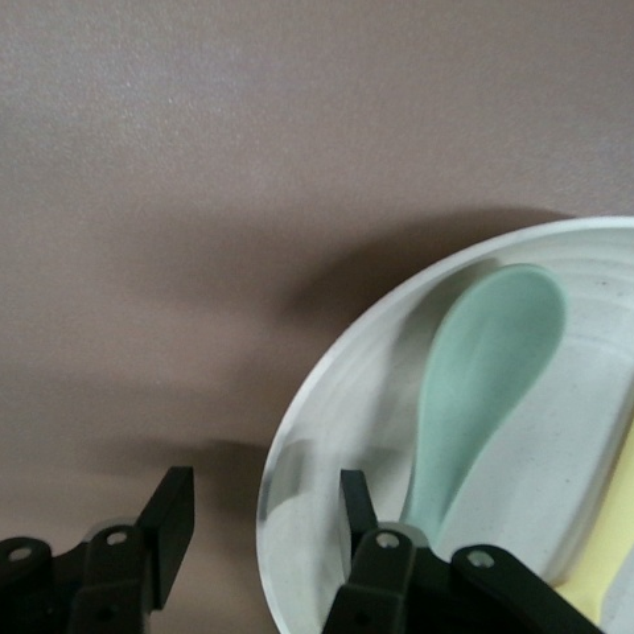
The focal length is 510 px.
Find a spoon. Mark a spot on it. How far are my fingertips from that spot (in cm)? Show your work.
Where the fingertips would meet: at (265, 516), depth ≈ 16.4 cm
Spoon: at (497, 337), depth ≈ 15.3 cm
Forward = object depth − fingertip depth = 15.3 − 16.4 = -1.1 cm
Right of the fingertips ≈ 7.0 cm
Down from the fingertips ≈ -5.8 cm
Straight-line distance = √(forward² + right² + down²) = √((-1.1)² + 7.0² + (-5.8)²) = 9.2 cm
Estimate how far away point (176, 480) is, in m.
0.150
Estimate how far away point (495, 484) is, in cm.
18.0
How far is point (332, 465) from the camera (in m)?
0.167
